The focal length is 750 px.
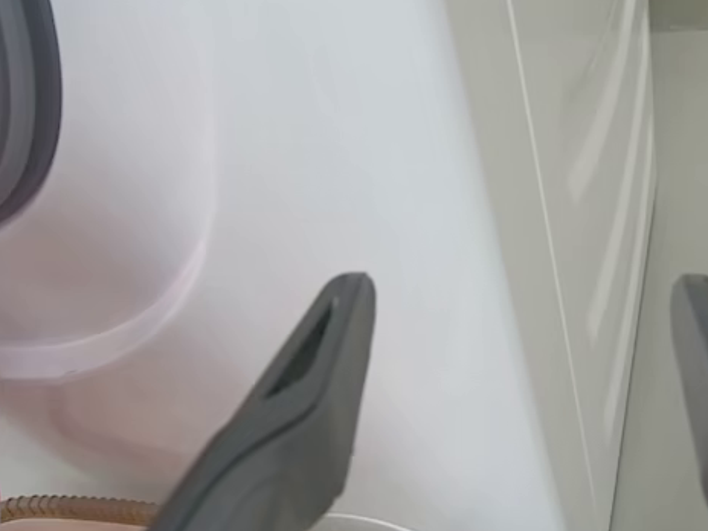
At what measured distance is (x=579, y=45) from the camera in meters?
0.332

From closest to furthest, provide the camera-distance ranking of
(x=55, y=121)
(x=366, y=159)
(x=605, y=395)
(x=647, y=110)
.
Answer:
(x=366, y=159) → (x=55, y=121) → (x=605, y=395) → (x=647, y=110)

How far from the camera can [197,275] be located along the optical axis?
0.298m

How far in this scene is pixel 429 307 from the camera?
10.30 inches

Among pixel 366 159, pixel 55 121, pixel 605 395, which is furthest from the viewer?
pixel 605 395

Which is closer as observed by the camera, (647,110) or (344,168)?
(344,168)

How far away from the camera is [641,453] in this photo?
0.526 metres

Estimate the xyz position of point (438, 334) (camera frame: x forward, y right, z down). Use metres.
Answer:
(0.270, 0.030, 0.025)

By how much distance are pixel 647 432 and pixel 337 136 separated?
1.374ft

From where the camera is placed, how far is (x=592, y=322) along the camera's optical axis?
391 millimetres

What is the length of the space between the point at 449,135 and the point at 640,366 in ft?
1.455

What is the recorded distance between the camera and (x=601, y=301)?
42.0 centimetres

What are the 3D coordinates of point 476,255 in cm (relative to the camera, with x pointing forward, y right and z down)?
(23.5, 3.8, -0.3)

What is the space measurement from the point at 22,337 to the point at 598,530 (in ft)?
1.100

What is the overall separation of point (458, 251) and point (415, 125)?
47 millimetres

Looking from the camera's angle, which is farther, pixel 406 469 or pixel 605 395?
pixel 605 395

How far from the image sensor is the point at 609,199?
0.429 meters

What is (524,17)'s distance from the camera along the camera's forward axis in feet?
0.800

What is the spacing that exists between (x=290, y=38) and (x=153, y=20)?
2.35 inches

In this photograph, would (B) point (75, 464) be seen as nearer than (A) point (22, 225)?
No

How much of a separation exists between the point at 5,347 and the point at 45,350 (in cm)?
3.5

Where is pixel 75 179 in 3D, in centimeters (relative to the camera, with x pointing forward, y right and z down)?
(32.1, -10.8, -3.5)

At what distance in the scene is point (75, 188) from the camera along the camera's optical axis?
1.061 ft
